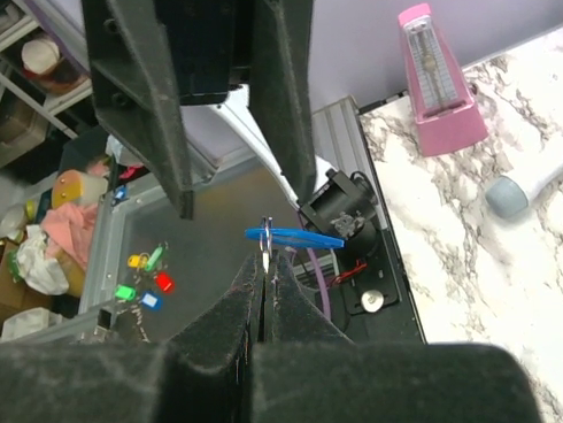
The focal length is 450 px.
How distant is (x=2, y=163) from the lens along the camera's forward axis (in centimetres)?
257.7

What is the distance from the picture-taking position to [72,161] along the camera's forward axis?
2536 millimetres

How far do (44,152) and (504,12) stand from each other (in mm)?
2631

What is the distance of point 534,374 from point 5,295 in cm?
199.2

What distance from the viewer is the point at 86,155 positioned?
8.162ft

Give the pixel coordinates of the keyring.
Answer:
[287, 236]

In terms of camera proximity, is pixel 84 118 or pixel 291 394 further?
pixel 84 118

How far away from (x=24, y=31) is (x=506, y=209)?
7.474ft

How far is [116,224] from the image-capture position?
0.929 meters

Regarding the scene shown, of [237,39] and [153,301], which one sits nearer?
[237,39]

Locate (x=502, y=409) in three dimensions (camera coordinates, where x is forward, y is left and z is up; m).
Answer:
(0.031, -0.015, -0.014)

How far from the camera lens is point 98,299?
2.738 feet

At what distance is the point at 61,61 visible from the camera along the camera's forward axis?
2251mm

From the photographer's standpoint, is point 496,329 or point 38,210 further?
point 38,210

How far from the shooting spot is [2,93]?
236.0 centimetres

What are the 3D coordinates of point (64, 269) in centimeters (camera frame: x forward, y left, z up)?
(190.4, 91.1, -24.4)

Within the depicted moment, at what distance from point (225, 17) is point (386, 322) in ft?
1.507

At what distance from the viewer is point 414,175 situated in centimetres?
65.0
